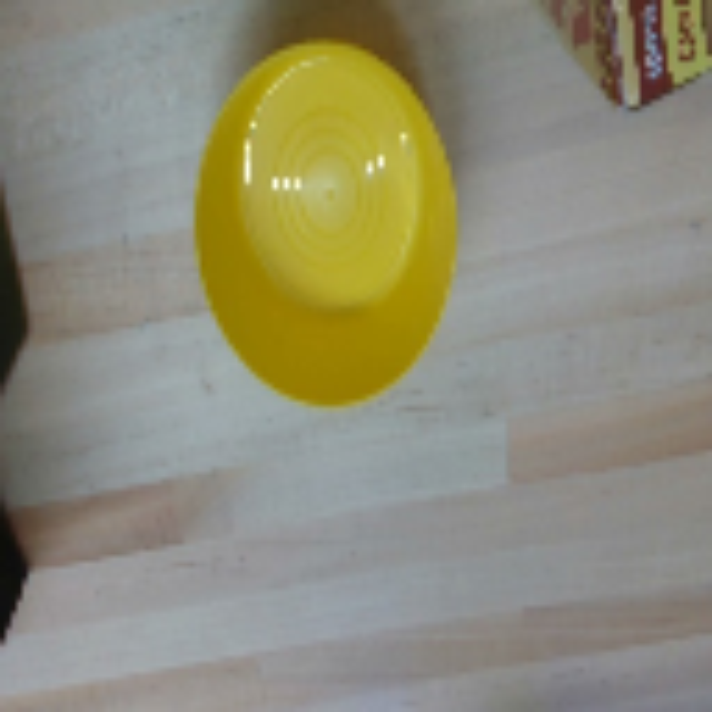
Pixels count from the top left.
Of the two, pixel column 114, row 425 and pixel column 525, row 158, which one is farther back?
pixel column 114, row 425
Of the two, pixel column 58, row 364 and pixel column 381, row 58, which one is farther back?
pixel column 58, row 364
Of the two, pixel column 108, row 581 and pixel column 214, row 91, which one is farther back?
pixel column 108, row 581
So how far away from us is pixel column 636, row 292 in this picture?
36.7 centimetres
